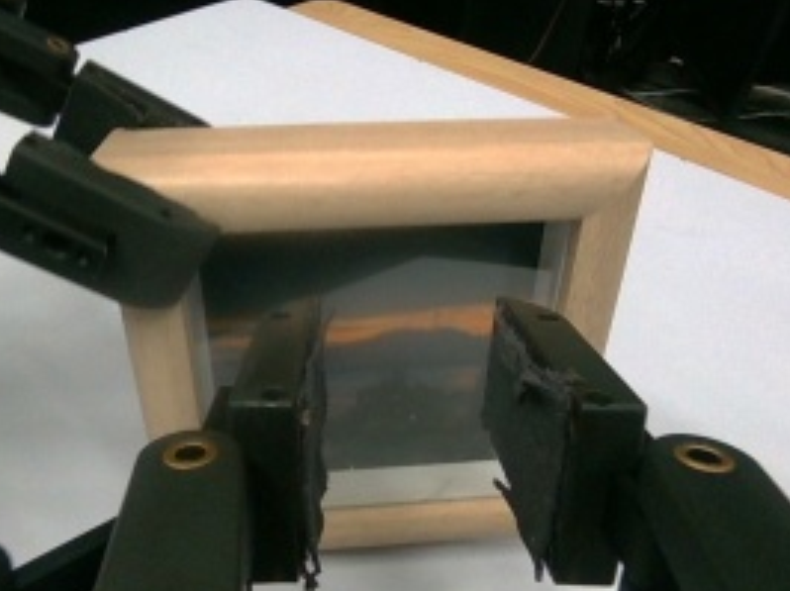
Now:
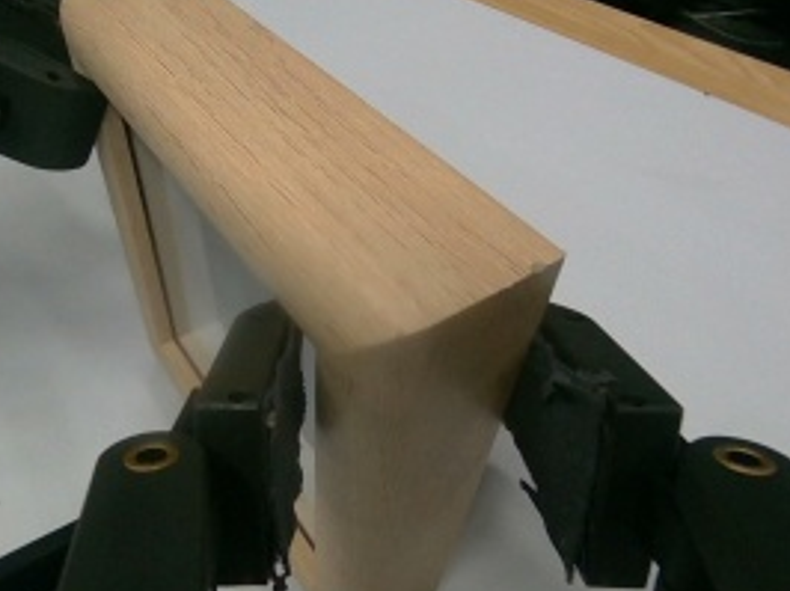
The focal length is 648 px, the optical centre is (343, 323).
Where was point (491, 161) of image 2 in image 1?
hidden
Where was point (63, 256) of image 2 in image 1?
hidden
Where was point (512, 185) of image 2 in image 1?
hidden
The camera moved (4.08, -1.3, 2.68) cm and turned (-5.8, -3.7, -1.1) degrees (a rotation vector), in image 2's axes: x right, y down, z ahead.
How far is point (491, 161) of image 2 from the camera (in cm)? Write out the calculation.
Match in image 1: hidden, so can't triangulate
Estimated depth ≈ 29.3 cm
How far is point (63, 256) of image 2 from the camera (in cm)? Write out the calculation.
Match in image 1: hidden, so can't triangulate
Estimated depth ≈ 25.8 cm
